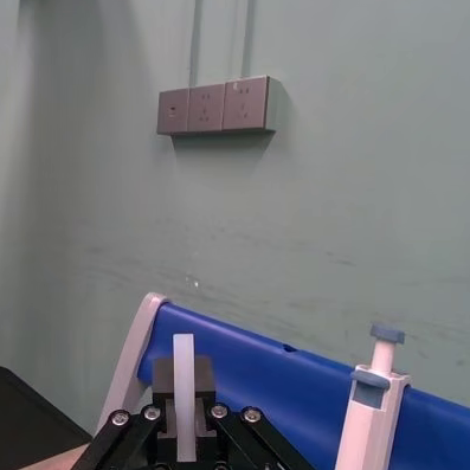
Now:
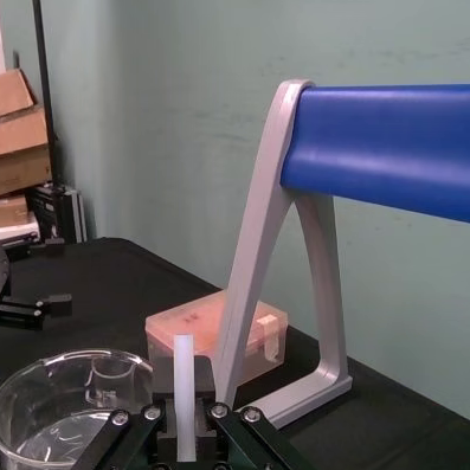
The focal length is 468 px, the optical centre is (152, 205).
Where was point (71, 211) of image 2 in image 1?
out of view
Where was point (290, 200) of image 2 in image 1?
[144, 389]
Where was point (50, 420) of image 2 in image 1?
out of view
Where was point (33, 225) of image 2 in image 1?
out of view
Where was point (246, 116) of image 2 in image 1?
[135, 261]
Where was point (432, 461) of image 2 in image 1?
out of view
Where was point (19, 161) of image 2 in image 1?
out of view
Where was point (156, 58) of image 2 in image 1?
[62, 190]
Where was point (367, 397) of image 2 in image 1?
out of view
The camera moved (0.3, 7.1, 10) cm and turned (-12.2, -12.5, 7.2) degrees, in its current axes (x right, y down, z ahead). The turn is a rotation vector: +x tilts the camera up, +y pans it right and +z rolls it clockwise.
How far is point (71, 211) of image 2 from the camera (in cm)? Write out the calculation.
Match in image 1: out of view, so can't triangulate
Depth ~ 175.2 cm
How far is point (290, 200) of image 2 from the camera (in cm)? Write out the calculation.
Match in image 1: (144, 389)
Lens distortion: small
Corrected for the turn = (144, 389) rotated by (12.2, 12.5, -7.2) degrees = (261, 278)
Disparity in y = 278 - 200 = 78 px
Pixels from centre = 278 - 205 = 73 px
Depth = (focal length * move down - pixels from centre * move ahead) / disparity = (468 * 7.1 - 73 * 10) / 78 = (3322.8 - 730) / 78 = 2592.8 / 78 = 33.2 cm
